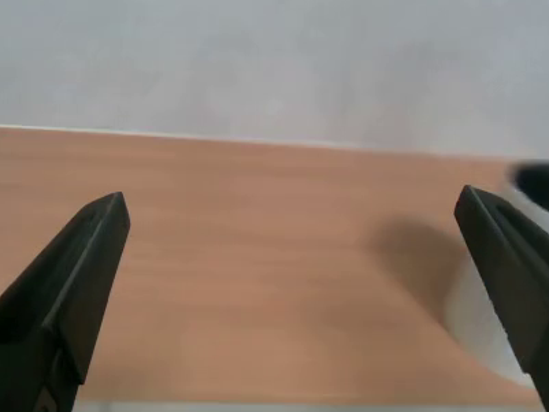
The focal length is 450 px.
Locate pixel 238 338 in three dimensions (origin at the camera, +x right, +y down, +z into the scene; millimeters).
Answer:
(-40, 146, 485)

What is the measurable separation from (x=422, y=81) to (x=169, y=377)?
0.736m

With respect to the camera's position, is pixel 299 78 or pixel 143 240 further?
pixel 299 78

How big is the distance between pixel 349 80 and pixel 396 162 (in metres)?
0.190

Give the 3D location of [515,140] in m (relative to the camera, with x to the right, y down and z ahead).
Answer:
(0.529, -0.145, 0.995)

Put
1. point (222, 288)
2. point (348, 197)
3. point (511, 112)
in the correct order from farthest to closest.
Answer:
point (511, 112)
point (348, 197)
point (222, 288)

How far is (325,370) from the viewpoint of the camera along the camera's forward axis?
0.464 meters

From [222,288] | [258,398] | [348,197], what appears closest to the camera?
[258,398]

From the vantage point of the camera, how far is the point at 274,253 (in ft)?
2.025

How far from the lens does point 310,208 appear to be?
2.392 ft

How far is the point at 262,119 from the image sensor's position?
35.90 inches

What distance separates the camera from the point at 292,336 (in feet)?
1.633

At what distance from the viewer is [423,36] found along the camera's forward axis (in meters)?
0.843

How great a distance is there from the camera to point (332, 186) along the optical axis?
2.629 feet

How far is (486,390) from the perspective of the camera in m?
0.468

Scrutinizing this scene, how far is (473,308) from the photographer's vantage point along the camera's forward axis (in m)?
0.492

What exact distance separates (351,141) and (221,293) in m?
0.536

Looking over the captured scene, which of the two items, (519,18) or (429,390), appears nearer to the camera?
(429,390)

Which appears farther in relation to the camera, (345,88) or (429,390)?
(345,88)

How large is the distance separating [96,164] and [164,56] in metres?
0.236

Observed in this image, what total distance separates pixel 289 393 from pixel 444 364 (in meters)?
0.181

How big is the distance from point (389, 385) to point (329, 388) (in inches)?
2.56

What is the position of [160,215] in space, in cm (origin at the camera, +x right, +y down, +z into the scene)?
(-17.0, 1.4, 66.2)
